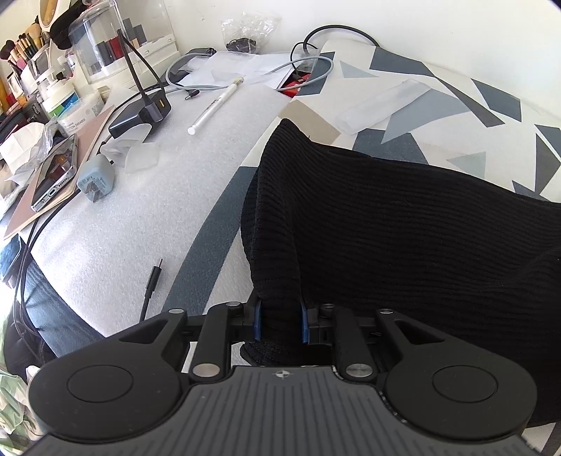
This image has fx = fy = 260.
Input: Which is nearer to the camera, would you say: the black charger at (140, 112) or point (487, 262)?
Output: point (487, 262)
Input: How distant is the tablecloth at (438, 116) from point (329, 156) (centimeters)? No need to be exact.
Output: 19
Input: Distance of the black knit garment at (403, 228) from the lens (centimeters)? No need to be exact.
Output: 16
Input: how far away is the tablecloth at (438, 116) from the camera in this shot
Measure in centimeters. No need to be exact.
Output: 25
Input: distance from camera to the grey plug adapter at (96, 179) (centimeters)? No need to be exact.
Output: 19
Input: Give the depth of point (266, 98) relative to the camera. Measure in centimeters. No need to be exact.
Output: 29
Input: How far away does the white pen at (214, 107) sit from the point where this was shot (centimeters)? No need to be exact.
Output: 25
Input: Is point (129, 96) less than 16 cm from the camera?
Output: No.
